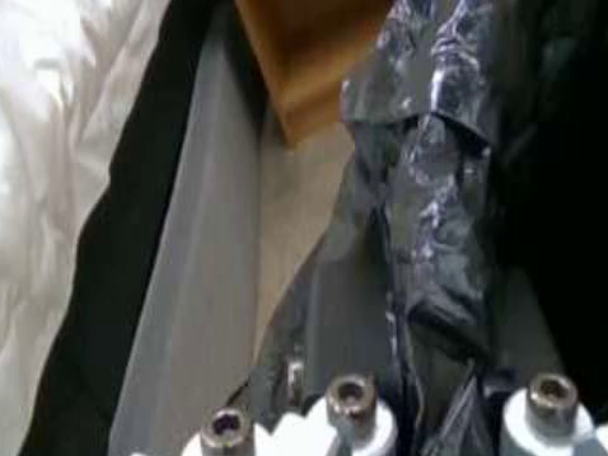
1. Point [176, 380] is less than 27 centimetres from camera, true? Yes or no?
No.
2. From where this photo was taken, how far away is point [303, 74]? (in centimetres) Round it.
123 centimetres.
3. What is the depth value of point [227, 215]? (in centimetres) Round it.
92 centimetres.
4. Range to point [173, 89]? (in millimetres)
964 millimetres.
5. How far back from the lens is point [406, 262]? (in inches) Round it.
4 inches.
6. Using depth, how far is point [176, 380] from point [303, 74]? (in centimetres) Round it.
70 centimetres.
